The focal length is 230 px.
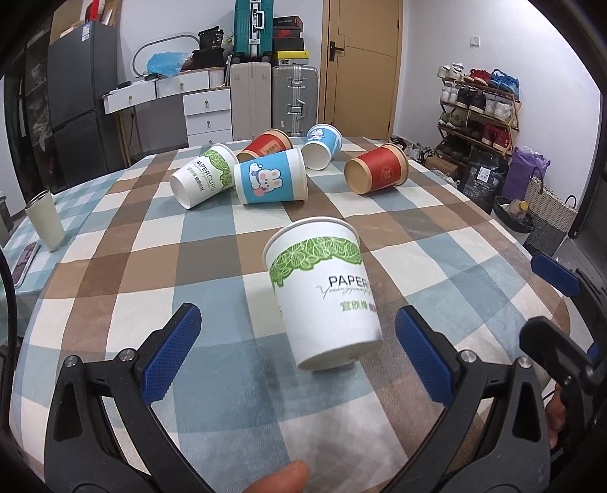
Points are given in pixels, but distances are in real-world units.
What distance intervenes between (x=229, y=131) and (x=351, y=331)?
5.841 ft

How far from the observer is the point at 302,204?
308 millimetres

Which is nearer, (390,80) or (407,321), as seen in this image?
(407,321)

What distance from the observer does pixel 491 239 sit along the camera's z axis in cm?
26.4

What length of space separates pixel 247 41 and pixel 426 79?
1.783m

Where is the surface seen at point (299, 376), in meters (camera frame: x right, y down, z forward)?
(0.001, 0.092, 0.136)

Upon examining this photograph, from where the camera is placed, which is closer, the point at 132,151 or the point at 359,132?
the point at 132,151

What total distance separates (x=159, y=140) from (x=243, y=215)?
2.063 m

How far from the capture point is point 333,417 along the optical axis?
112 millimetres

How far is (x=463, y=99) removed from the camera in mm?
1166

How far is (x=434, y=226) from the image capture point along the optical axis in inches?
11.01

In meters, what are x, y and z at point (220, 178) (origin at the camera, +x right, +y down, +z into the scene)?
(-0.104, -0.080, 0.295)

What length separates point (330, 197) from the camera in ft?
1.074

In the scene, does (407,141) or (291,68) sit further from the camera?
(407,141)

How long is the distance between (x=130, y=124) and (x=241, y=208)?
84.15 inches

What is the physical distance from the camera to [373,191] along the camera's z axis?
35.1 centimetres

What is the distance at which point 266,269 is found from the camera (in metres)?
0.215

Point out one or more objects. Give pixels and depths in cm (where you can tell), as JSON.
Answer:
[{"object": "green leaf band", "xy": [317, 254]}, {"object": "blue bunny cup", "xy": [271, 181], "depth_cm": 27.1}, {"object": "pale tumbler", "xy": [44, 221]}]
